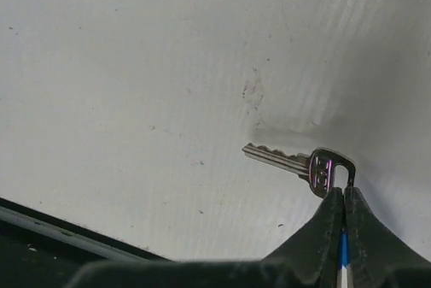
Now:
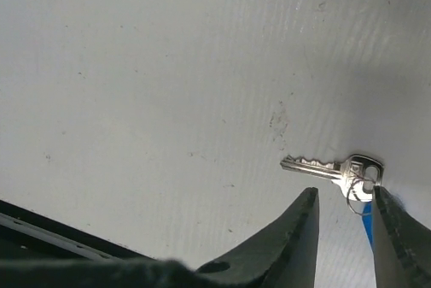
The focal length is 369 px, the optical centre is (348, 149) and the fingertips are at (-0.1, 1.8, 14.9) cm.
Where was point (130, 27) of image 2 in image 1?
out of view
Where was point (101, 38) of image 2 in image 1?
out of view
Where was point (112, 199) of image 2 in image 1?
[65, 176]
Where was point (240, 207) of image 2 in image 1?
[211, 187]
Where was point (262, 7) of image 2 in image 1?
out of view
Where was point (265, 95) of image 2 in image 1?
[237, 60]
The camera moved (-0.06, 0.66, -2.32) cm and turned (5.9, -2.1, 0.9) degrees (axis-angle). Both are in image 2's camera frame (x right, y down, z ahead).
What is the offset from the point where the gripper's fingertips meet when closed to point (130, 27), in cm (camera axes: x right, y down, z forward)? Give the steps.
Same point in image 1: out of view, so can't triangulate
Depth ≈ 18.4 cm
Right of the camera = (x − centre x) × depth ÷ focal length = (130 − 348) × 18.4 ÷ 369 = -10.9 cm
Down from the camera = (y − centre y) × depth ÷ focal length = (27 − 149) × 18.4 ÷ 369 = -6.1 cm
Offset = (right, down, depth) − fingertips = (-10.9, -6.1, 18.4) − (-0.1, 1.8, 14.9) = (-10.8, -7.9, 3.5) cm
Between the fingers? no
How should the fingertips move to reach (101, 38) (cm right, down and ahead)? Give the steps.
Same point in image 1: out of view, so can't triangulate
Depth ≈ 18.8 cm
Right of the camera = (x − centre x) × depth ÷ focal length = (101 − 348) × 18.8 ÷ 369 = -12.6 cm
Down from the camera = (y − centre y) × depth ÷ focal length = (38 − 149) × 18.8 ÷ 369 = -5.7 cm
Offset = (right, down, depth) − fingertips = (-12.6, -5.7, 18.8) − (-0.1, 1.8, 14.9) = (-12.5, -7.5, 3.9) cm
Between the fingers? no
